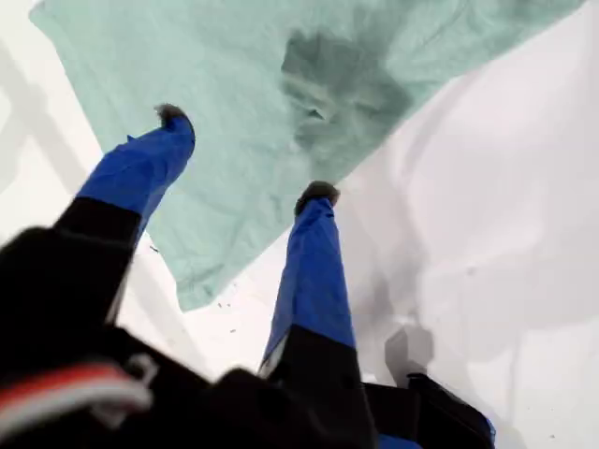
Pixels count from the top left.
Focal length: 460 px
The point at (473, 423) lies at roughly 11.3 inches from the camera.
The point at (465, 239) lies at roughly 11.0 inches from the camera.
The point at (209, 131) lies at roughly 13.4 inches from the camera.
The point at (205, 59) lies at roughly 12.7 inches from the camera.
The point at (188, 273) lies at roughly 15.4 inches from the camera.
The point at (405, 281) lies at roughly 12.2 inches from the camera.
